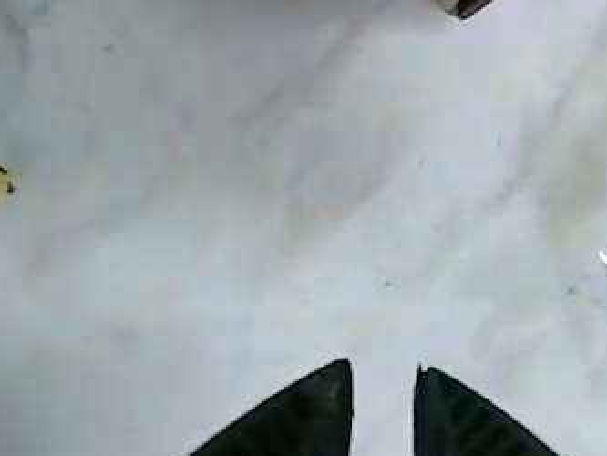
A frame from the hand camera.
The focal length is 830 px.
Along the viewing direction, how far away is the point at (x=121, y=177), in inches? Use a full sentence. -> In this image, the depth of the point at (x=121, y=177) is roughly 7 inches.
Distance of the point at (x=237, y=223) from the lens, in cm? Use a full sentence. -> The point at (x=237, y=223) sits 17 centimetres from the camera.
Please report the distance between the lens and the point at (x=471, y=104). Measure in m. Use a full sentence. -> Looking through the camera, the point at (x=471, y=104) is about 0.17 metres away.
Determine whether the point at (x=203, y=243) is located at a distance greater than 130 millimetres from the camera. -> Yes
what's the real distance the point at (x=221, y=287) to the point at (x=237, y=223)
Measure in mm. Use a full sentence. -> In the real scene, the point at (x=221, y=287) and the point at (x=237, y=223) are separated by 14 millimetres, point to point.
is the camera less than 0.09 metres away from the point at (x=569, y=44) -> No
